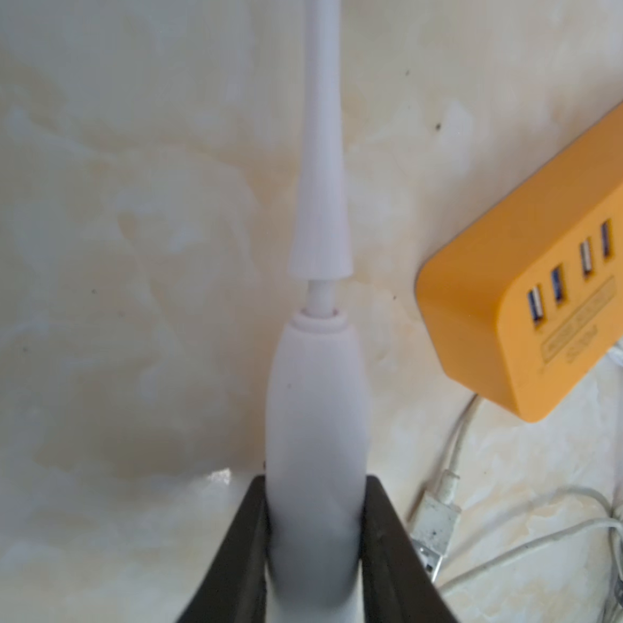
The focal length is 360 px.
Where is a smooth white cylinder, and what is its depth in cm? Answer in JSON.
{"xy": [324, 506], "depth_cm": 7.5}
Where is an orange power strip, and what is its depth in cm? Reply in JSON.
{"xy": [538, 287], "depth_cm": 9.4}
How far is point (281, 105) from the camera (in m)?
0.086
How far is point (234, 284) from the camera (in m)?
0.091
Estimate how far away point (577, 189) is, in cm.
10.7
